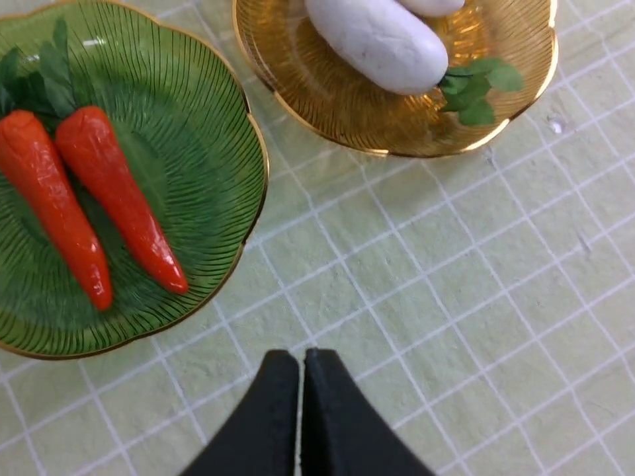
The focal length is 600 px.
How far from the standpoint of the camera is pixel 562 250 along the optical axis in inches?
18.27

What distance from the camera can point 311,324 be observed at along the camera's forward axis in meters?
0.42

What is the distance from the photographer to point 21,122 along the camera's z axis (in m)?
0.39

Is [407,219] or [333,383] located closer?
[333,383]

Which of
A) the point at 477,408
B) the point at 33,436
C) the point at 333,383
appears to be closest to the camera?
the point at 333,383

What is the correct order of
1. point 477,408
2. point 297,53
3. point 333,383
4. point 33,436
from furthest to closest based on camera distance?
point 297,53
point 477,408
point 33,436
point 333,383

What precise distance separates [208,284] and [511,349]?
222 mm

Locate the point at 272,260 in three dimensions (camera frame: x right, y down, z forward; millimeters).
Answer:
(-32, 16, 428)

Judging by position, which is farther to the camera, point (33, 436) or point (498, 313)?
point (498, 313)

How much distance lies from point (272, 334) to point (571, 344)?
21.8 cm

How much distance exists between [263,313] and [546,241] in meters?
0.22

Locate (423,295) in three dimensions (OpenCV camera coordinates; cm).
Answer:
(7.7, 4.2, 43.8)

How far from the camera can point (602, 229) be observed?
474mm

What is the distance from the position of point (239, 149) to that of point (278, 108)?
0.178 ft

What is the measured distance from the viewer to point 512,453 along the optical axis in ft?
1.37

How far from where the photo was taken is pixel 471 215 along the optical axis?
0.46 meters

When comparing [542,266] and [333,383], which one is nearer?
[333,383]

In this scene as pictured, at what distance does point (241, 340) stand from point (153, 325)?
0.207 ft

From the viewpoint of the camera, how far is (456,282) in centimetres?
44.5

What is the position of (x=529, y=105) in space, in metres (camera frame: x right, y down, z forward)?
(0.154, -0.097, 0.447)

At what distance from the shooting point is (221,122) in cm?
43.3

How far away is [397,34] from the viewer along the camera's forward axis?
43.0cm

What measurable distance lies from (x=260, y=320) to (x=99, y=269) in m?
0.11
